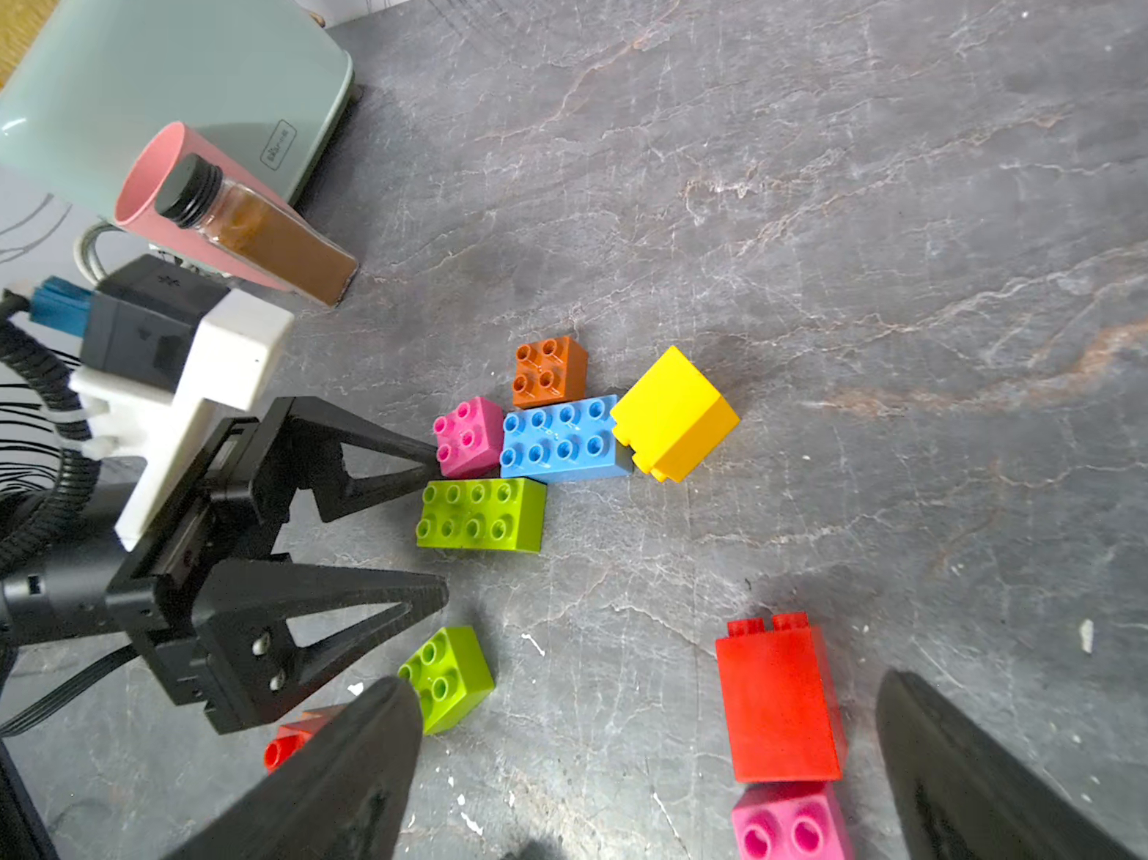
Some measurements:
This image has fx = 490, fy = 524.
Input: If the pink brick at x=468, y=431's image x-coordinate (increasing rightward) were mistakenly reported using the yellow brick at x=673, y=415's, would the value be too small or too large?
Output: too large
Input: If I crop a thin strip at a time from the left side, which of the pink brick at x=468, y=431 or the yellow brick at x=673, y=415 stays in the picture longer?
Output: the yellow brick
